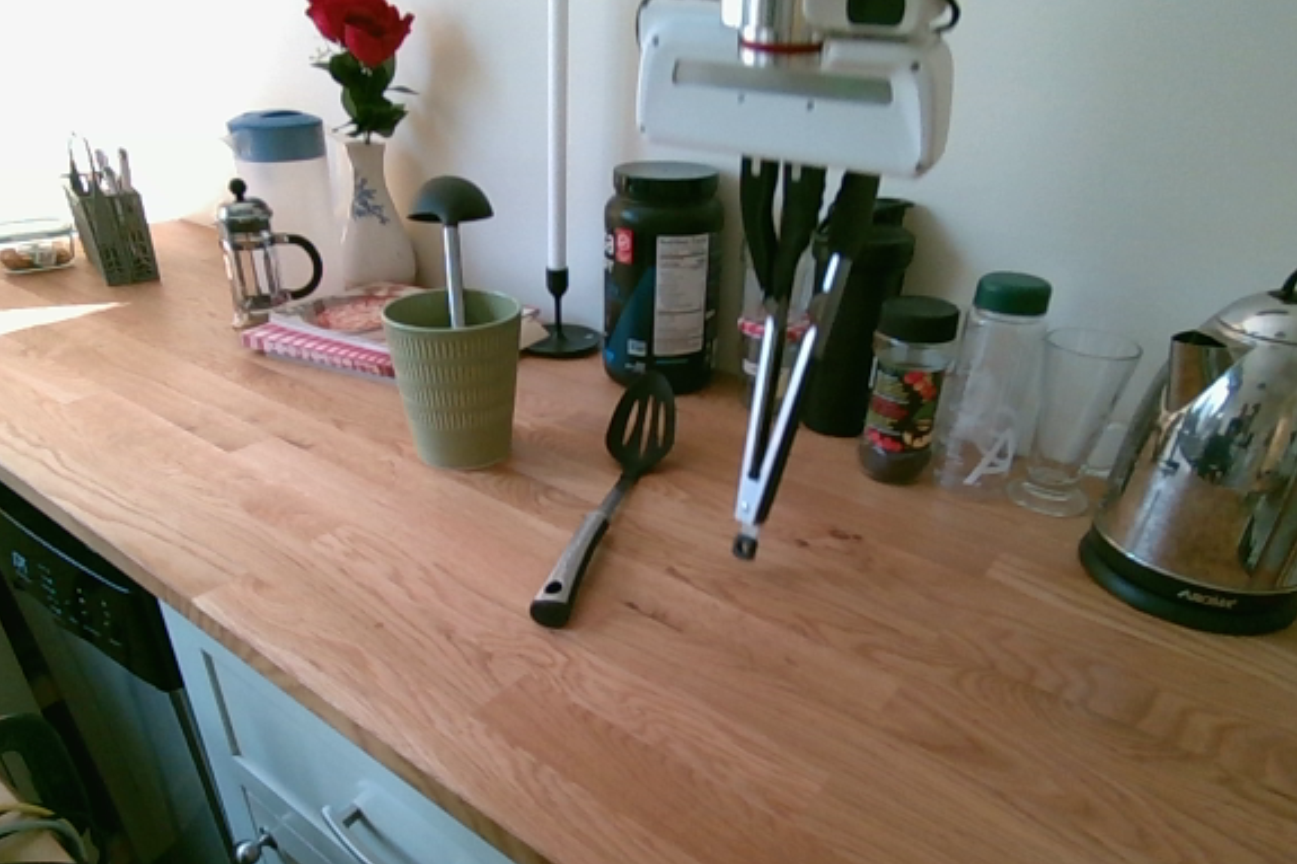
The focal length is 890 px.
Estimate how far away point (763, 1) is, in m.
0.494
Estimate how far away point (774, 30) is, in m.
0.500
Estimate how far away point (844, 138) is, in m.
0.536
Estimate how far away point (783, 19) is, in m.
0.495
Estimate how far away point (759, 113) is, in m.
0.556
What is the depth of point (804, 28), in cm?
49.5
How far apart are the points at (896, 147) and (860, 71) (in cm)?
4.8
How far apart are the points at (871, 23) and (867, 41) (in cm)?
0.9
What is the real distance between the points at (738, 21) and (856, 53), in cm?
7.0
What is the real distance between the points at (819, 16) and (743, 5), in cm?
4.5
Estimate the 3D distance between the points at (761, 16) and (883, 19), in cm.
6.7
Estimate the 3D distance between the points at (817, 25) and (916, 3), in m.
0.052
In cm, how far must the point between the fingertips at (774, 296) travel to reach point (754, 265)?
3.1
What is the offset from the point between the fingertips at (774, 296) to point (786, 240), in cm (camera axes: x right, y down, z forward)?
0.0, -2.7, -4.1
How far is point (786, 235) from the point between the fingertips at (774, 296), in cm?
5.2
